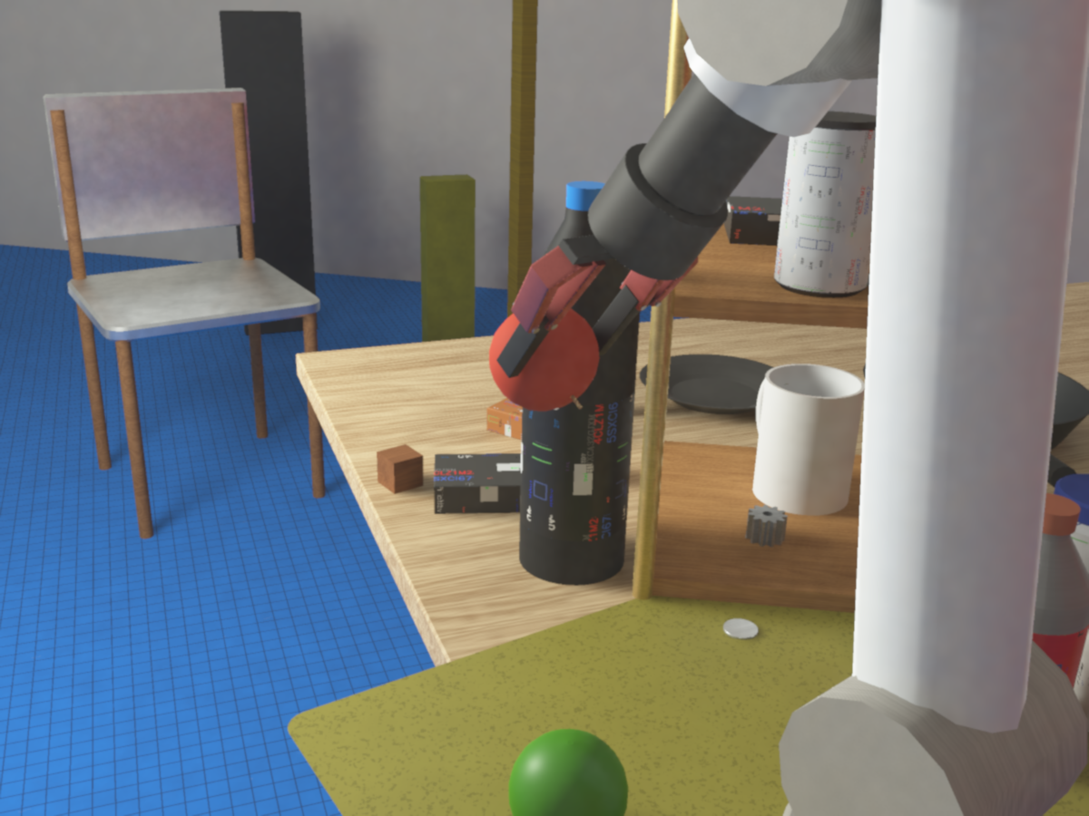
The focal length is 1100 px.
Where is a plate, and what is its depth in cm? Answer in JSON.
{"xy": [714, 383], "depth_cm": 130.0}
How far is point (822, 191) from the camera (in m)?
0.750
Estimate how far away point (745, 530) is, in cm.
93.7
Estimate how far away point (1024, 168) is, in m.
0.429
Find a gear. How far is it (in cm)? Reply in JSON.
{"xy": [766, 526], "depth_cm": 90.6}
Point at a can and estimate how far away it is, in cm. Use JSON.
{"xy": [829, 208], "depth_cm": 75.2}
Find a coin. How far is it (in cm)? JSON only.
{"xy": [740, 629], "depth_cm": 82.1}
